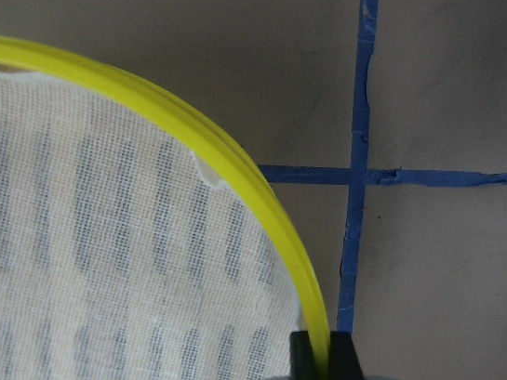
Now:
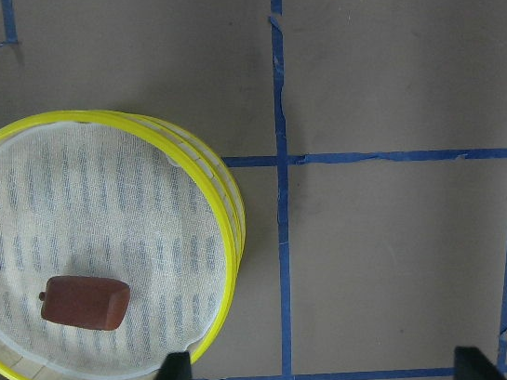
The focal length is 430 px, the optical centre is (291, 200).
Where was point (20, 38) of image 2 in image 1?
out of view
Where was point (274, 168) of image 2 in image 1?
[344, 188]
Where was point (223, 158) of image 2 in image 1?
[262, 167]
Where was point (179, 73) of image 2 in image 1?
[197, 14]
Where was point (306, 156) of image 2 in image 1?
[396, 172]
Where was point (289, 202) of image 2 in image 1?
[362, 245]
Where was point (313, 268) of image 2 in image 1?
[387, 349]
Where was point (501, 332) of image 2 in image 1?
out of view
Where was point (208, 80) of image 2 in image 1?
[249, 31]
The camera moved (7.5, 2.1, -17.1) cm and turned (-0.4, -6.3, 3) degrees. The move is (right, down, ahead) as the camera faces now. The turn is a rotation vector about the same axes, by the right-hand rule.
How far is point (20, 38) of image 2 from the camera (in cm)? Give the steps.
Match in image 1: out of view, so can't triangulate
Estimated depth ≈ 38.8 cm
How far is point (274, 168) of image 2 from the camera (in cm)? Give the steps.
Match in image 1: (344, 188)
Lens distortion: small
Without the rotation = (344, 188) rotated by (0.4, 6.3, -3) degrees = (392, 181)
Parallax in x = 392 - 274 = 118 px
Pixels from centre = 392 - 291 = 101 px
Depth = (focal length * move right - pixels from centre * move ahead) / parallax = (430 * 7.5 - 101 * (-17.1)) / 118 = (3225 - (-1727.1)) / 118 = 4952.1 / 118 = 42.0 cm
